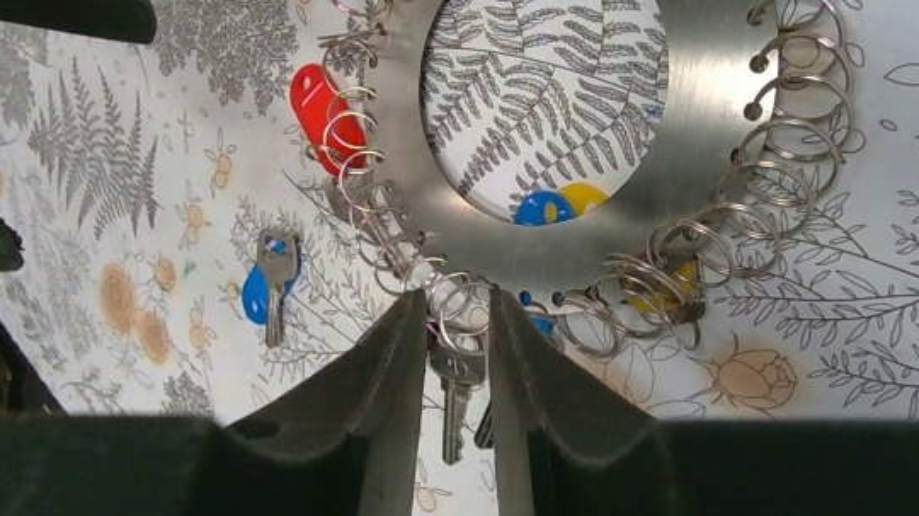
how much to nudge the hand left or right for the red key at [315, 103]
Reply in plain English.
The left/right gap between the gripper fingers and the red key at [315, 103] measures 56 mm to the left.
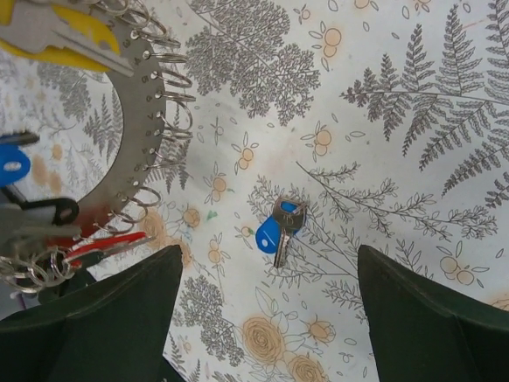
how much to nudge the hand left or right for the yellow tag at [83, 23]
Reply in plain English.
The left/right gap between the gripper fingers and the yellow tag at [83, 23] measures 81 mm to the left.
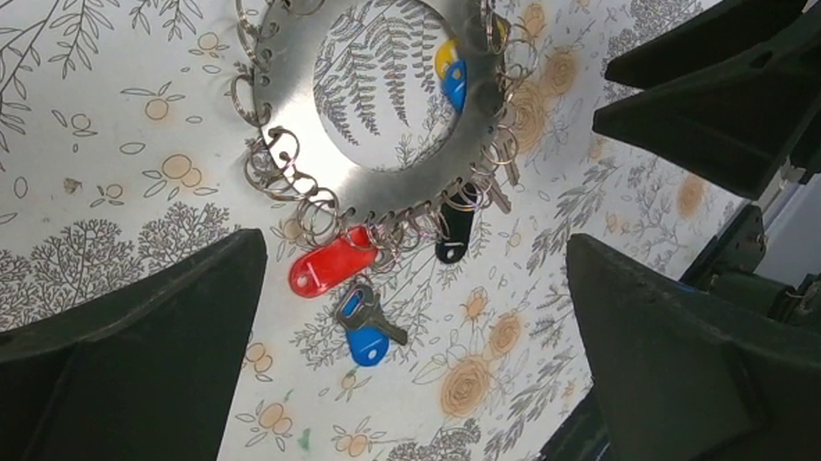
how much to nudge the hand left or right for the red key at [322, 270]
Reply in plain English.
The left/right gap between the gripper fingers and the red key at [322, 270] measures 45 mm to the left.
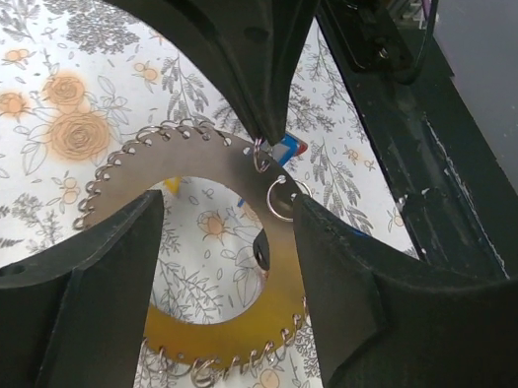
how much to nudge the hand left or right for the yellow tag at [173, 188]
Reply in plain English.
The left/right gap between the gripper fingers and the yellow tag at [173, 188] measures 40 mm to the left.
